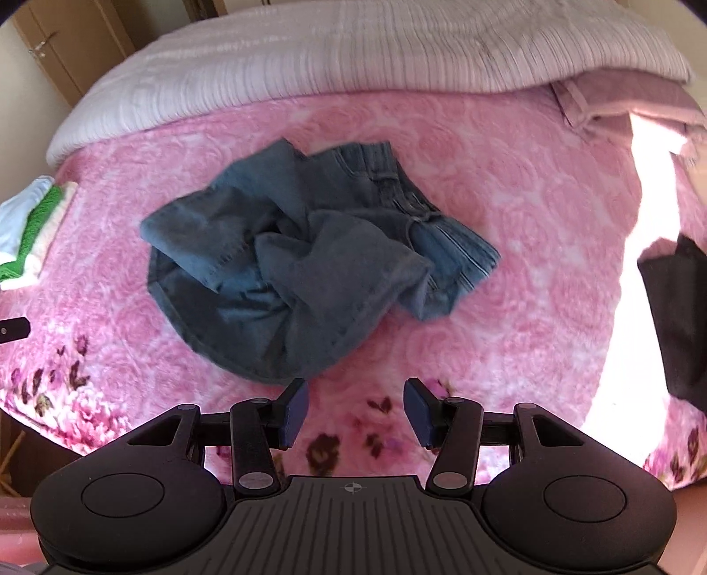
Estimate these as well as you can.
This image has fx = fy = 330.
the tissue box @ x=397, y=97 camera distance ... can't see any tissue box
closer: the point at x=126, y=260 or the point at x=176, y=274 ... the point at x=176, y=274
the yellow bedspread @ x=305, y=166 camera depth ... yellow bedspread not visible
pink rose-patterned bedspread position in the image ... x=530, y=212
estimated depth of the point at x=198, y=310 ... 42.1cm
